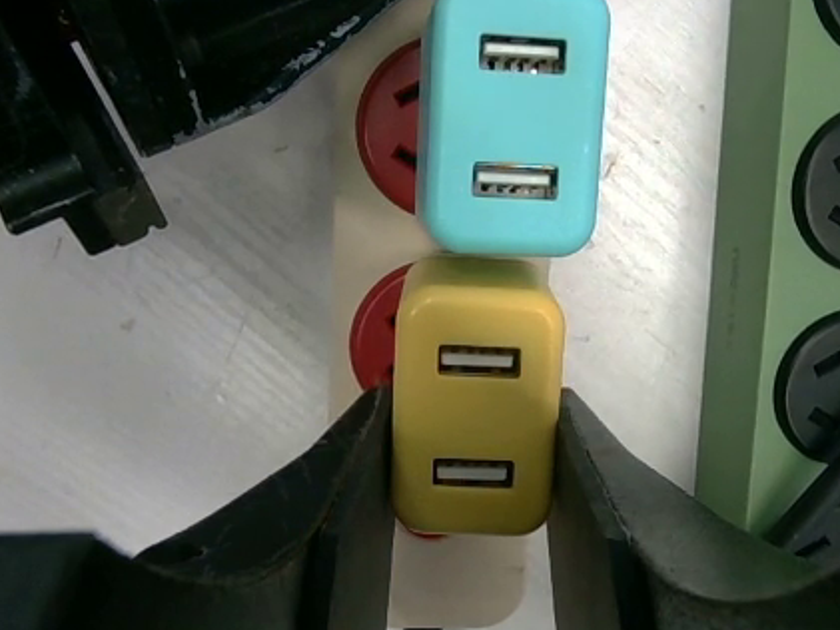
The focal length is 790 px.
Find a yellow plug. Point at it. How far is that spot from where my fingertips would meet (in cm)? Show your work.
Where the fingertips would meet: pixel (471, 408), depth ≈ 14.9 cm
Yellow plug: pixel (477, 319), depth ≈ 12.0 cm
Ahead = object depth − fingertip depth = 12.0 − 14.9 = -2.9 cm
Right of the fingertips ≈ 0.1 cm
Down from the fingertips ≈ -1.7 cm
Straight-line distance = √(ahead² + right² + down²) = √((-2.9)² + 0.1² + (-1.7)²) = 3.4 cm
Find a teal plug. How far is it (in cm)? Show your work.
Position in the image: (517, 42)
Edges: (421, 110), (601, 121)
Span in the image = √((601 − 421)² + (121 − 110)²) = 180 px
Physical span ≈ 2.6 cm
Distance = focal length × physical span ÷ span in the image = 790 × 2.6 ÷ 180 = 11.4 cm
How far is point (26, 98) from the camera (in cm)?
8.2
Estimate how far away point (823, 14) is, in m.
0.162
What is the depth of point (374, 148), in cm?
16.0
